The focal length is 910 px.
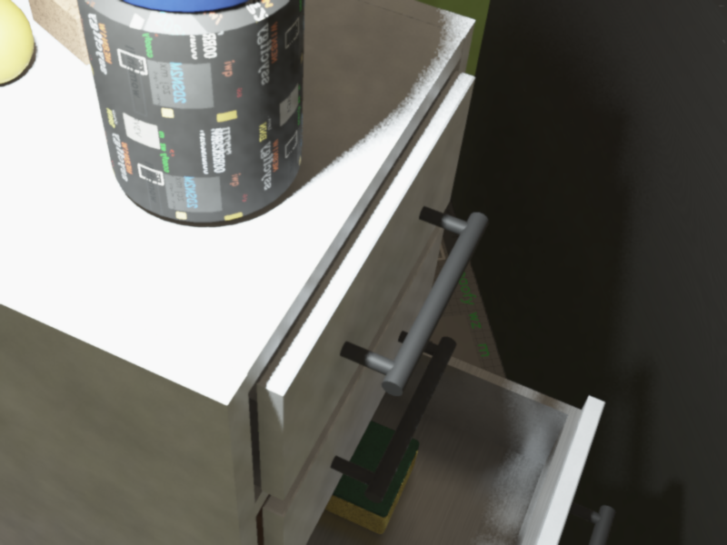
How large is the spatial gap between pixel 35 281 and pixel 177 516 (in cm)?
15.1

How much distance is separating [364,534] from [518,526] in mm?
117

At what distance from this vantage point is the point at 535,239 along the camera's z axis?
4.241 feet

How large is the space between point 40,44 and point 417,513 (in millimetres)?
430

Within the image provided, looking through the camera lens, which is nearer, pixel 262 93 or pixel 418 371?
pixel 262 93

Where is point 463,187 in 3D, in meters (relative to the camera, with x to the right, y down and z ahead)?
(0.179, -0.153, 1.641)

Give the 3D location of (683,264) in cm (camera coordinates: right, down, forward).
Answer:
(31.2, -0.8, 88.8)

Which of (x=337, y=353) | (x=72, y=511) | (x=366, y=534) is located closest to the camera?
(x=337, y=353)

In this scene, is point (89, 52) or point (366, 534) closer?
point (89, 52)

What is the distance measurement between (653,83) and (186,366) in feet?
2.318

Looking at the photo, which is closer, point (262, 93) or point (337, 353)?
point (262, 93)

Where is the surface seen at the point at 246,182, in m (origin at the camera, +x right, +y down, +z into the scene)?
(-0.048, -0.037, 0.376)

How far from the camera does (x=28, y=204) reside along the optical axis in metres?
0.395

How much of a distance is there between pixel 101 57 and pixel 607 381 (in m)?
0.876

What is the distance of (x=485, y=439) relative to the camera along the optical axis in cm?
73.7

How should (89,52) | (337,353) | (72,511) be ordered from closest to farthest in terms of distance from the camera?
(89,52) < (337,353) < (72,511)

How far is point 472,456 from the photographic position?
0.727m

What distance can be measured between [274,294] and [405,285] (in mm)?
191

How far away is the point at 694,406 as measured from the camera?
893 mm

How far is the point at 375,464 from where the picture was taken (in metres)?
0.677

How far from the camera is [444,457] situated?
725 mm

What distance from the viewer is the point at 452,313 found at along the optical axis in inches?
38.77

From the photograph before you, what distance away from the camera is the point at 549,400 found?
2.202 ft
